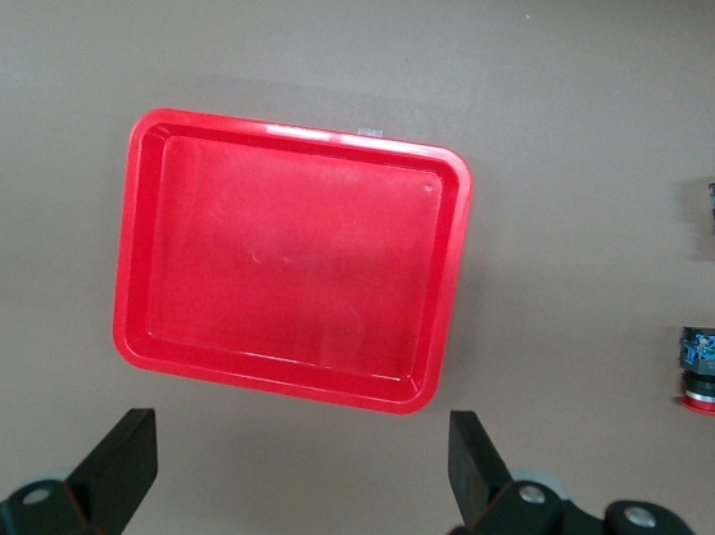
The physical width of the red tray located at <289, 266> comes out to 0.329 m.
